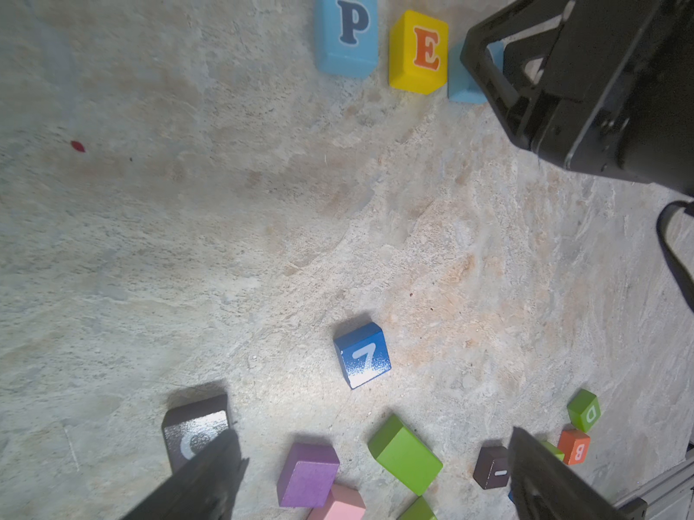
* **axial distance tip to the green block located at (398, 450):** 6.8 centimetres
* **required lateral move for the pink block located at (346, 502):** left
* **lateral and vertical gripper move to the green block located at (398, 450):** right by 1.5 centimetres, down by 10.8 centimetres
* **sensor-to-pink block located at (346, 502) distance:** 19.4 centimetres
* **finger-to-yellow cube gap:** 17.6 centimetres
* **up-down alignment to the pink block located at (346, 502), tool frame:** down by 12.7 centimetres
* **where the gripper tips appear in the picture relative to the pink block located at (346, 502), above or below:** above
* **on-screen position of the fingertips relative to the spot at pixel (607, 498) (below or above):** above
